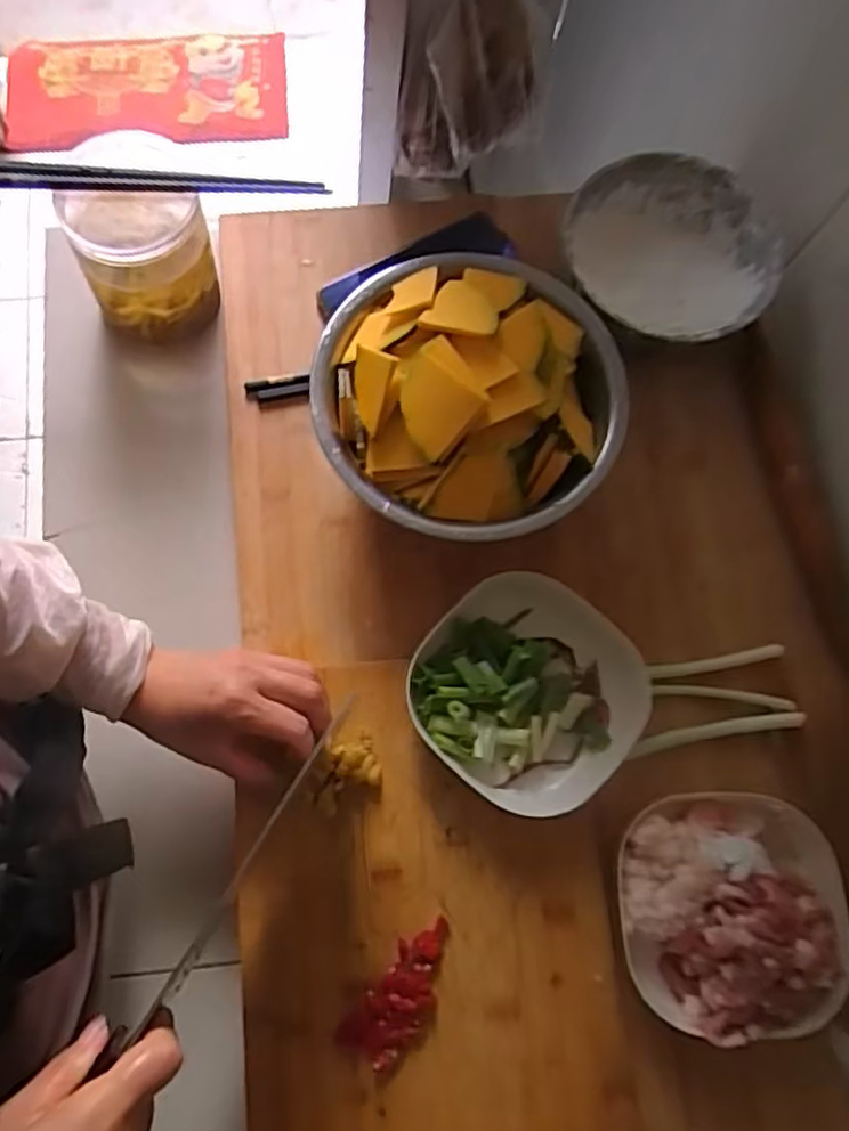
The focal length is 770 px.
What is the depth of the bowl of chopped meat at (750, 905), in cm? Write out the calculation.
Edge pixels: (735, 792), (735, 1047)
Physical span ~ 16.3 cm
Span in the image = 1047 - 792 = 255 px
Depth = focal length * physical span / span in the image = 770 * 16.3 / 255 = 49.2 cm
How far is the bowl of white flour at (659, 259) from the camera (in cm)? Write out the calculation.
Edge pixels: (563, 247), (783, 247)
Physical span ~ 17.2 cm
Span in the image = 783 - 563 = 220 px
Depth = focal length * physical span / span in the image = 770 * 17.2 / 220 = 60.2 cm
